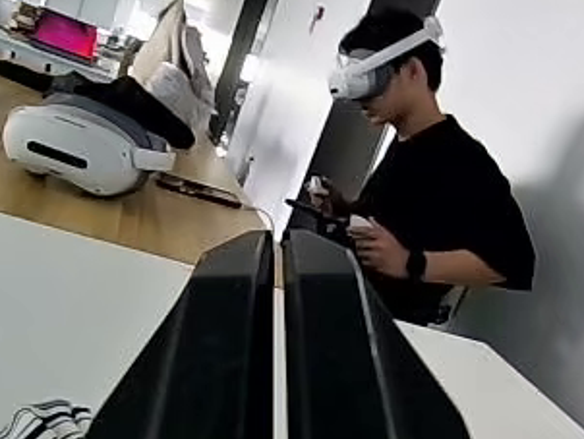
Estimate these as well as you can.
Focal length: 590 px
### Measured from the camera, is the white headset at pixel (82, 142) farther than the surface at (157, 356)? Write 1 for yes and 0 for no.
1

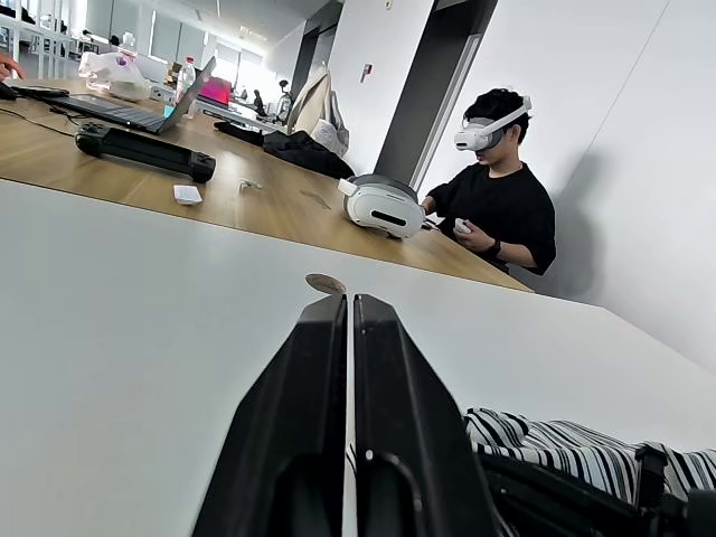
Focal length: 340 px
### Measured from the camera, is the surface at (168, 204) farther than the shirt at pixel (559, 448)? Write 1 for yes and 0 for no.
1

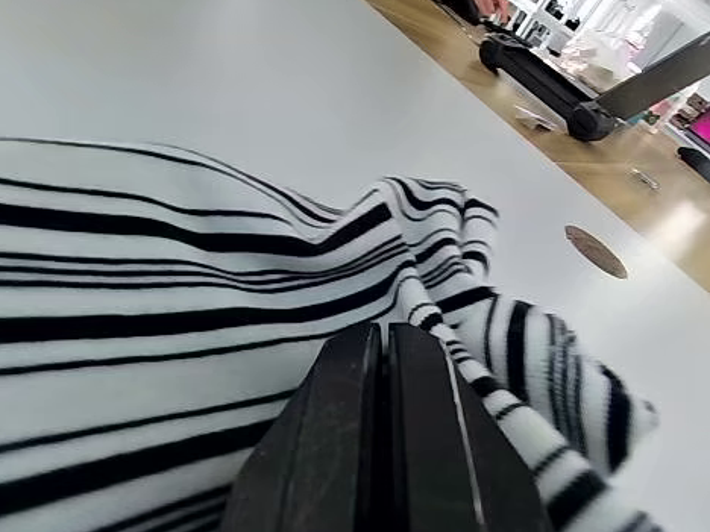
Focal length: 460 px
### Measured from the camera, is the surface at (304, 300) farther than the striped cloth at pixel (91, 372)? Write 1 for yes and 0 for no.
1

